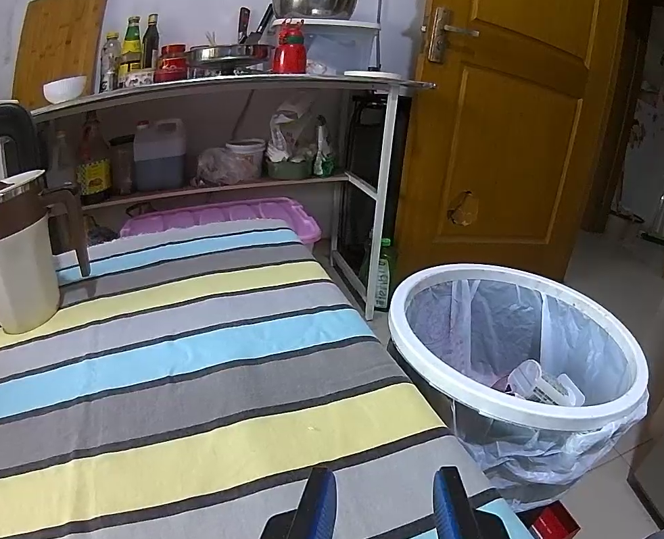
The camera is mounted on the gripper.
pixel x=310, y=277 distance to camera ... 41.0 centimetres
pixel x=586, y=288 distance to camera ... 169.6 centimetres
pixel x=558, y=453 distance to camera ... 23.8 centimetres
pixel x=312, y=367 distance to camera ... 28.3 centimetres
